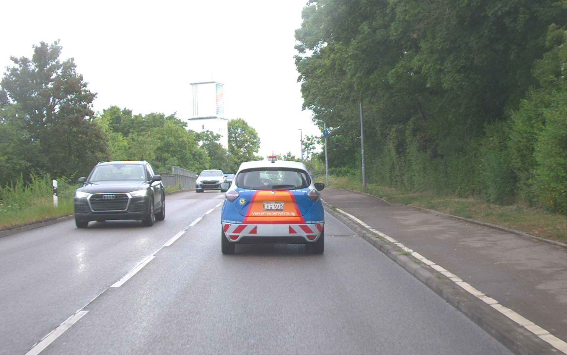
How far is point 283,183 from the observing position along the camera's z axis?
15.7 metres

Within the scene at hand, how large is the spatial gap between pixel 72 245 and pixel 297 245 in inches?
200

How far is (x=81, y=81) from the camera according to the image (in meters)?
39.6

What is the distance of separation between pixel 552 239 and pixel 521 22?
11.0m

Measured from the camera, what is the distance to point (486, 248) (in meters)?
16.0

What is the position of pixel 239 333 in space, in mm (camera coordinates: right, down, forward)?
(-374, 1402, 8979)

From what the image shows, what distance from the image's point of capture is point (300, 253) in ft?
54.7

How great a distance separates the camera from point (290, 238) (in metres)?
15.7

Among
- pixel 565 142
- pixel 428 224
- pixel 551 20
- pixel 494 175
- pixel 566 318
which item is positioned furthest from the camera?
pixel 494 175

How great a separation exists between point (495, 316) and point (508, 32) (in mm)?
16834

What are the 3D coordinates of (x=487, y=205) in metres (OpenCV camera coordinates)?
(5.37, 0.82, 26.36)

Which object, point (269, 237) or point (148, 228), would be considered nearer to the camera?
point (269, 237)

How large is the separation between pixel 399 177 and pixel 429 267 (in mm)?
37565

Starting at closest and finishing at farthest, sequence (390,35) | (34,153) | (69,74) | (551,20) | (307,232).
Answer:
(307,232) < (551,20) < (390,35) < (34,153) < (69,74)

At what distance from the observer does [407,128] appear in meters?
44.1

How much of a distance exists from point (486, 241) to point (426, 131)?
971 inches

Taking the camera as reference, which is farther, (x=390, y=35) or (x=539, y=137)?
(x=390, y=35)

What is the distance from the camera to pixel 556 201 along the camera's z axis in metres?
20.3

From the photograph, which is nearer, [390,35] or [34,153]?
[390,35]

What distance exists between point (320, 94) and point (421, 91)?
21329 mm

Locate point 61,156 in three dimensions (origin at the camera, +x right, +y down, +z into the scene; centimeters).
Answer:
(-848, -65, 3907)

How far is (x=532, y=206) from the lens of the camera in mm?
24584

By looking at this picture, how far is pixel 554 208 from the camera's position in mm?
21618
